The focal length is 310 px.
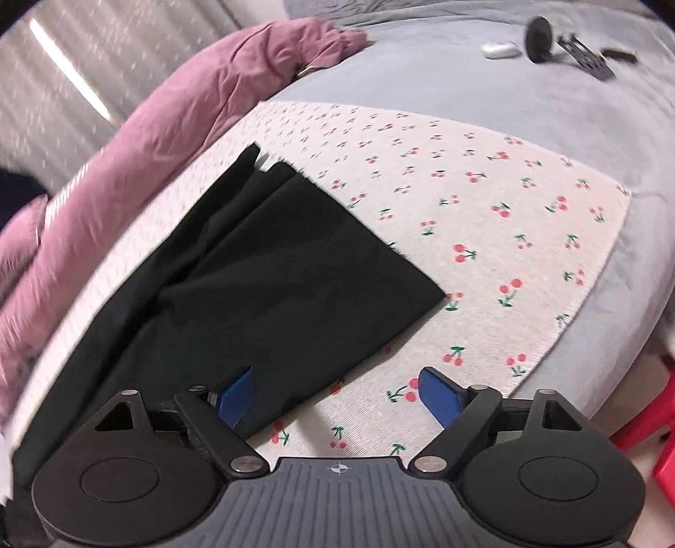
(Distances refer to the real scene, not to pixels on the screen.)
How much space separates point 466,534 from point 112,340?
0.39 m

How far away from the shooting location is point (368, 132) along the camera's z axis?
321 millimetres

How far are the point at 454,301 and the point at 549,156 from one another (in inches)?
6.12

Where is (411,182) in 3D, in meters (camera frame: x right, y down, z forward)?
(0.059, -0.094, 0.241)

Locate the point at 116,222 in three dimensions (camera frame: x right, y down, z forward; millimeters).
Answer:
(-524, -171, 580)

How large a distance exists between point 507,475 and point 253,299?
210 millimetres

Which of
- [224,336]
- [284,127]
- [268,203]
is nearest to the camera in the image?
[224,336]

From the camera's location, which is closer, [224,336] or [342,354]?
[342,354]

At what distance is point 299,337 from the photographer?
7.63 inches

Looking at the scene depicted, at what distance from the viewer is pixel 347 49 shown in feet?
1.87

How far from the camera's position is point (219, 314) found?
0.24 m

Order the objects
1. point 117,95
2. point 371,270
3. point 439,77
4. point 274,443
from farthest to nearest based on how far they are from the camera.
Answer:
1. point 117,95
2. point 439,77
3. point 371,270
4. point 274,443

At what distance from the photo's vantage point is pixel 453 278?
0.582 feet

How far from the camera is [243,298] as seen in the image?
236mm

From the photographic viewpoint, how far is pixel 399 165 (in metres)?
0.26

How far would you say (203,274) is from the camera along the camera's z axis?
0.28 m

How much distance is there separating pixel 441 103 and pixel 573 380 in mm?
320

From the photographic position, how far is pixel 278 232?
0.25 m

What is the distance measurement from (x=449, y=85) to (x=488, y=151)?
0.18 meters

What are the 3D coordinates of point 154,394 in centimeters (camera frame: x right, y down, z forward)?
(-16.3, 8.7, 22.8)

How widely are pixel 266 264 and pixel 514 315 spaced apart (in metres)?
0.18

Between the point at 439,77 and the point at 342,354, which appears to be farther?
the point at 439,77

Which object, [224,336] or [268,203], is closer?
[224,336]
